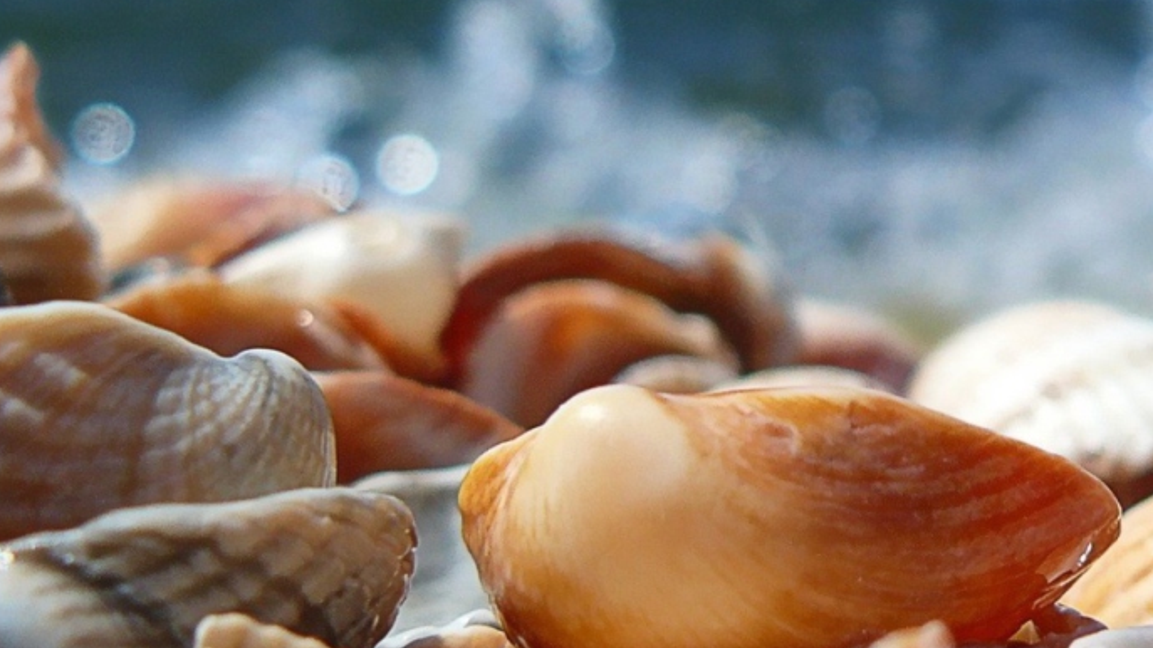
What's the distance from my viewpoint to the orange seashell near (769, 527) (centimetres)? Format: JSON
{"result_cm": 11.4}
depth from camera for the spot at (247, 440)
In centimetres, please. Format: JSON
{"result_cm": 11.9}
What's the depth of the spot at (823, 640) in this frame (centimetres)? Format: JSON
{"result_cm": 11.5}
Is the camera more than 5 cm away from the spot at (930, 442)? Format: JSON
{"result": true}
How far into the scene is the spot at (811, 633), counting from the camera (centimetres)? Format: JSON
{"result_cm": 11.5}
